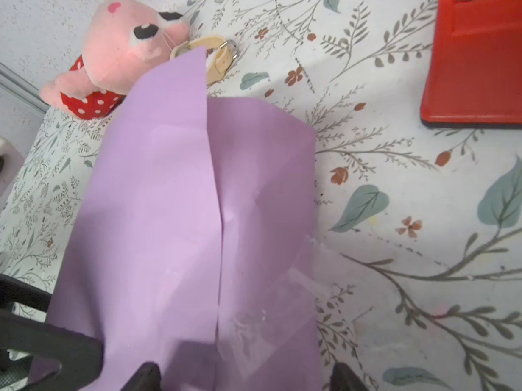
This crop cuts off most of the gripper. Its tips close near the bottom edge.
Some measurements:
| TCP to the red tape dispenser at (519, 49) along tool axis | 5.5 cm |
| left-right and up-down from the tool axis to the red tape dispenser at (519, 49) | 10.1 cm to the right, 9.2 cm up |
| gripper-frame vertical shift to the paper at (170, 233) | 3.1 cm up |
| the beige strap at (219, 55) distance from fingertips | 26.8 cm |
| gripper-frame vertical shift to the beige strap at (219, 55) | 9.4 cm up |
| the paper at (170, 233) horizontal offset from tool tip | 2.9 cm to the left |
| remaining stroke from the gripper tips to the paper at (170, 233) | 3.7 cm |
